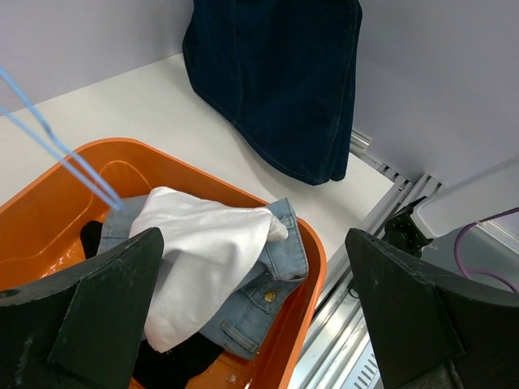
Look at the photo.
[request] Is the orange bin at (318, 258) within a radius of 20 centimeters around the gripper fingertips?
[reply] No
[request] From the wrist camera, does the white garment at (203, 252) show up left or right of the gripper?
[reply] Left
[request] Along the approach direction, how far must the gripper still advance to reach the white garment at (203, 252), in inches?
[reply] Approx. 2 inches
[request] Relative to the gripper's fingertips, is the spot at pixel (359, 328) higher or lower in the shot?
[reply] Lower
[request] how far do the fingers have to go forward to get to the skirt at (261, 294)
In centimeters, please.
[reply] Approx. 11 centimeters
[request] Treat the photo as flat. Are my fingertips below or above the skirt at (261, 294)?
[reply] Above
